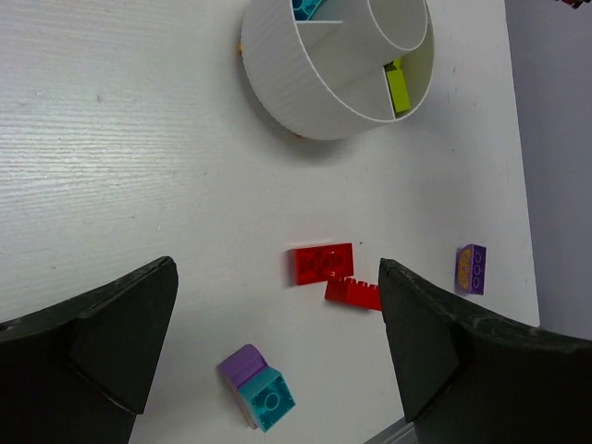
A bar sliding in from the right side of the image would reach which one last, the purple lego at column 471, row 268 or the joined purple-and-cyan lego at column 257, row 387?
A) the purple lego
B) the joined purple-and-cyan lego
B) the joined purple-and-cyan lego
Suppose a coordinate system puts the joined purple-and-cyan lego at column 257, row 387 at a lower x than the purple lego at column 471, row 268. Toward which image side, left or right, does x increase?
A) right
B) left
A) right
Suppose someone insists the joined purple-and-cyan lego at column 257, row 387 is not farther from the camera than the purple lego at column 471, row 268. Are they right or wrong?
A) right
B) wrong
A) right
